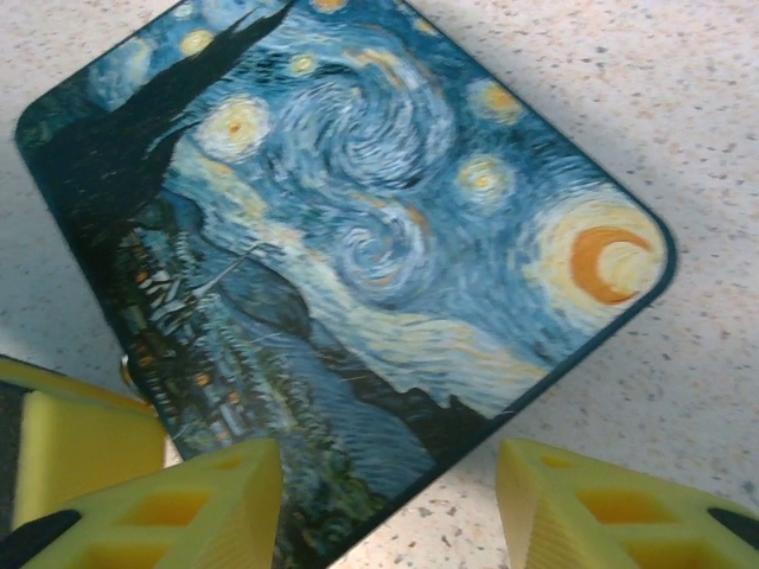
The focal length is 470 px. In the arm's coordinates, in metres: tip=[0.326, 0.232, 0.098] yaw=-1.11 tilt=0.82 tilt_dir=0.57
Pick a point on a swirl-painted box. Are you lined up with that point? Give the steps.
Swirl-painted box: at (346, 255)
Going straight down, the gripper lands at: (394, 461)
Offset right in the picture: about -0.012 m
Offset up in the picture: about 0.051 m
Picture right, in the arm's axes = (cos(yaw), sin(yaw)) = (cos(-1.11), sin(-1.11)) = (0.445, -0.896)
Picture up, in the arm's axes = (-sin(yaw), cos(yaw)) = (0.896, 0.445)
Move = offset right * picture right + offset up * picture up = -0.012 * (0.445, -0.896) + 0.051 * (0.896, 0.445) = (0.040, 0.033) m
New position = tip + move = (0.326, 0.232) + (0.040, 0.033) = (0.366, 0.265) m
Distance to move = sqrt(0.040^2 + 0.033^2) = 0.052 m
Lined up (within 0.02 m)? 0.052 >= 0.02, so no
